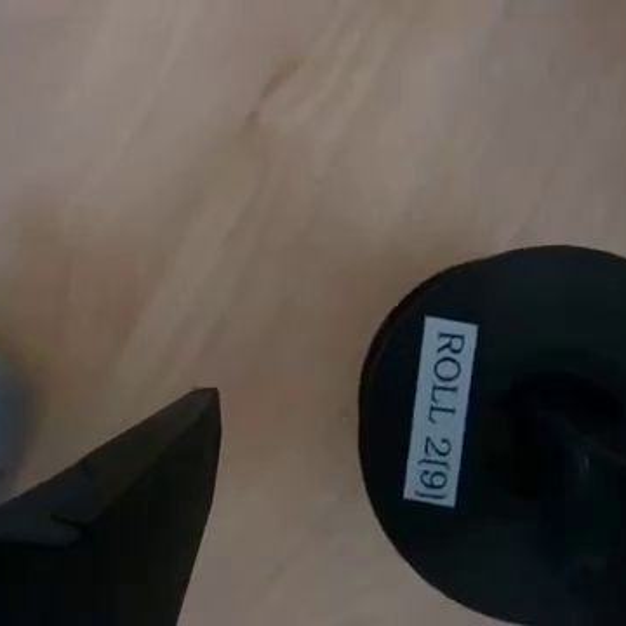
**Question:** Find: distance between gripper tips and the small round black spool. Round it.
**Answer:** approx. 4 centimeters

